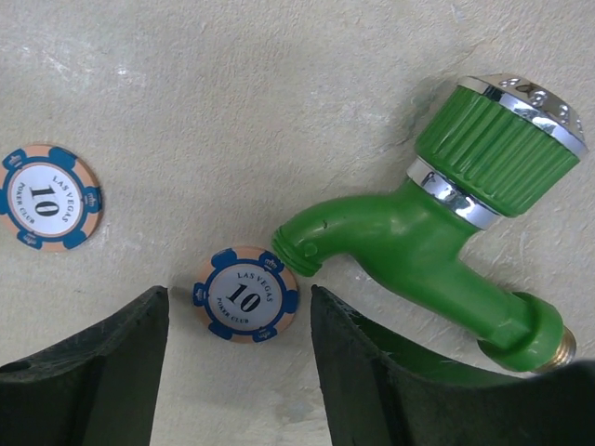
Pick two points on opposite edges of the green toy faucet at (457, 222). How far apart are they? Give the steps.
Real span ≈ 7.2 cm
Endpoints: (420, 304), (523, 79)
Span in pixels = sqrt((523 - 420)^2 + (304 - 79)^2) = 247 px
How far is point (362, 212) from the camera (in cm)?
12.6
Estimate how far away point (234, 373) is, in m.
0.168
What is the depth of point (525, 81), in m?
0.104
